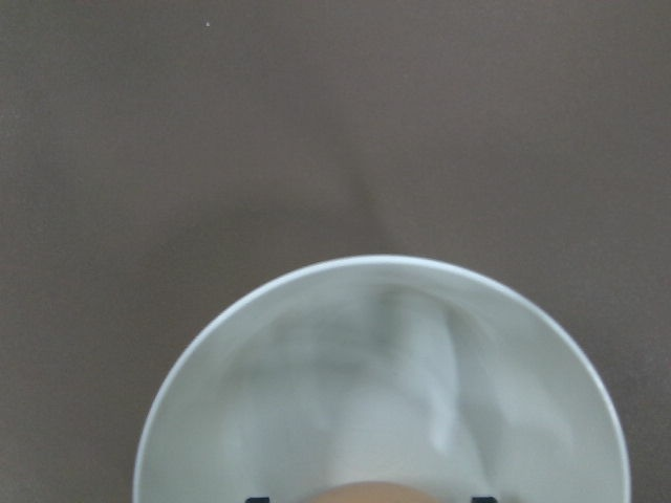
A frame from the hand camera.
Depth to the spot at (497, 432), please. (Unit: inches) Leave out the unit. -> 6.1
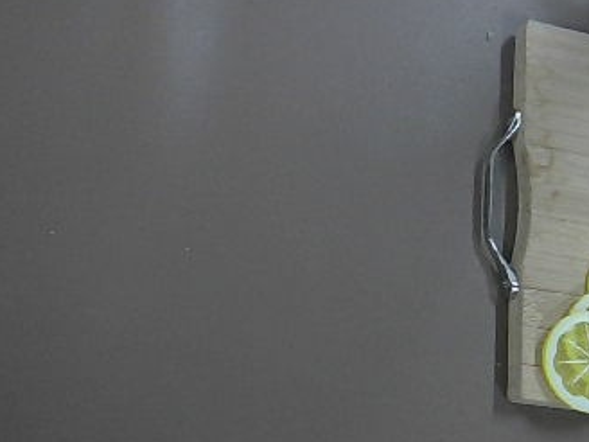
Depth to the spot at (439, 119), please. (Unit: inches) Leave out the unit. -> 20.3
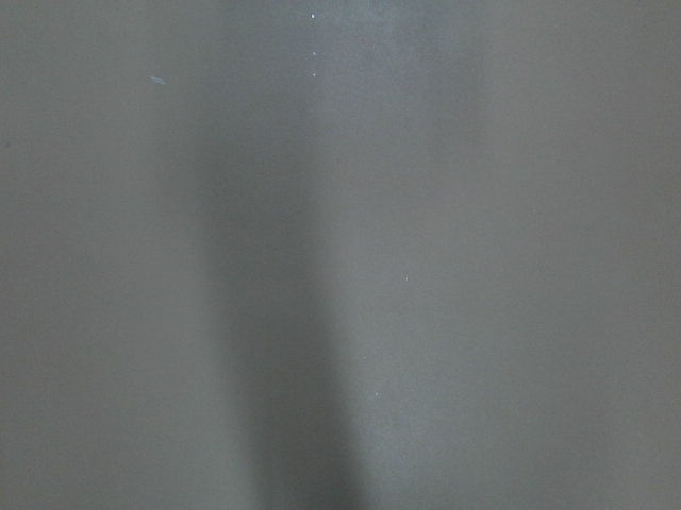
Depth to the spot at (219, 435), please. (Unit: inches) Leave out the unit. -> 16.8
